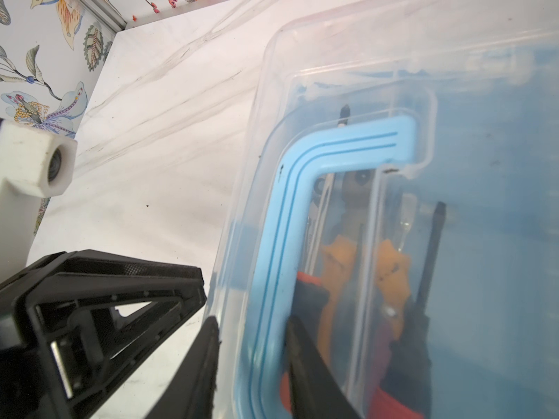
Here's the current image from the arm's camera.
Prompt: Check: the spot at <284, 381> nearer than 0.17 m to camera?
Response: Yes.

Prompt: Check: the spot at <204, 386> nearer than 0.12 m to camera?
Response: Yes.

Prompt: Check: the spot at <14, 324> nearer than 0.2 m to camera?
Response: Yes.

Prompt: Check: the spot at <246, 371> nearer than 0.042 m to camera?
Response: No.

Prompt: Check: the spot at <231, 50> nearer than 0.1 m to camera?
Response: No.

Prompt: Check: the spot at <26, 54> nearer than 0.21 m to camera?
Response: No.

